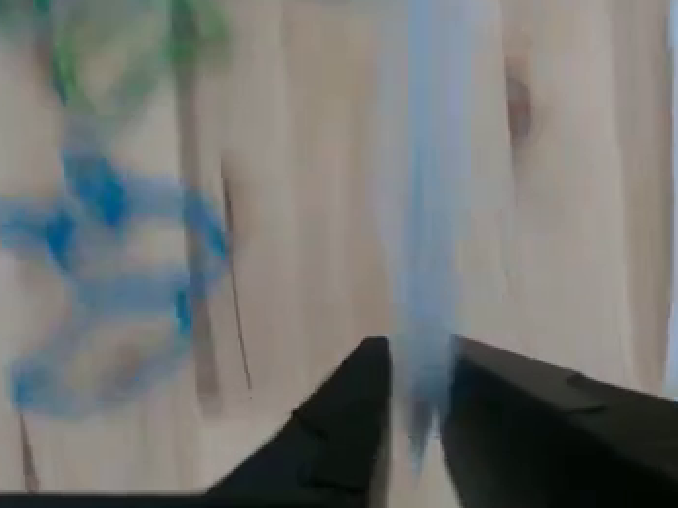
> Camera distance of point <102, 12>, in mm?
249 mm
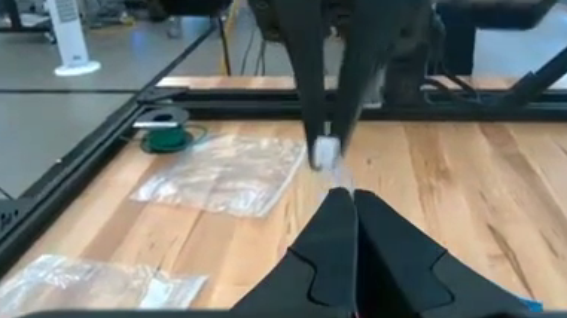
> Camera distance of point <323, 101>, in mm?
185 mm
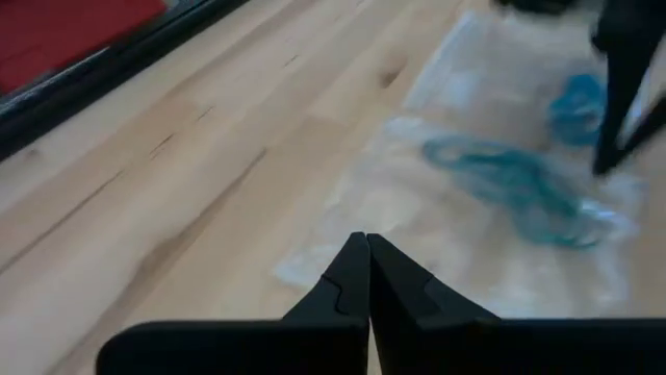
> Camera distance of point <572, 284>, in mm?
172 mm
